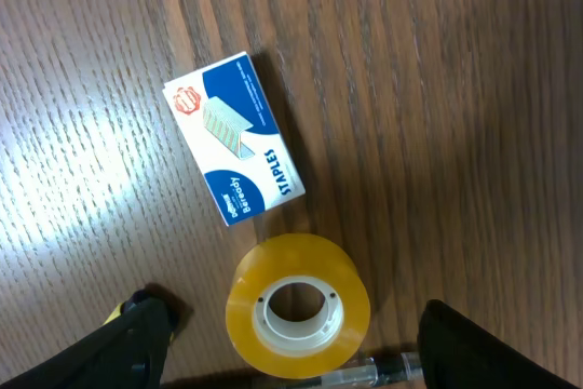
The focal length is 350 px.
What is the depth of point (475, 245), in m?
0.15
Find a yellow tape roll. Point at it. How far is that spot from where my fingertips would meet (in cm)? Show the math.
Where the fingertips would meet: at (287, 319), depth ≈ 9.5 cm
Yellow tape roll: at (294, 350), depth ≈ 13.9 cm
Forward = object depth − fingertip depth = 13.9 − 9.5 = 4.4 cm
Right of the fingertips ≈ 0.2 cm
Down from the fingertips ≈ 2.8 cm
Total distance = √(forward² + right² + down²) = √(4.4² + 0.2² + 2.8²) = 5.2 cm
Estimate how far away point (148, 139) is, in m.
0.13
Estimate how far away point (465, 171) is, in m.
0.14
